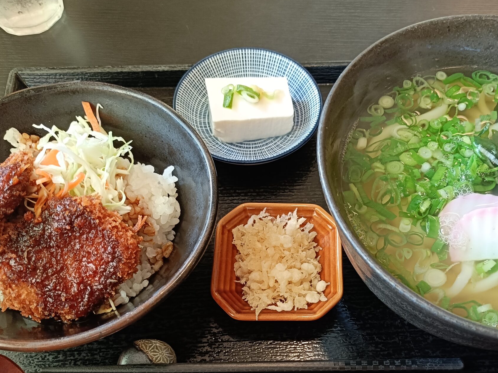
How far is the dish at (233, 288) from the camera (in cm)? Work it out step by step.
Edges: (213, 261), (341, 261)
Physical span ≈ 7.5 cm
Span in pixels = 341 - 213 = 128 px
Focal length ≈ 550 px
Depth = focal length × physical span / span in pixels = 550 × 7.5 / 128 = 32.2 cm
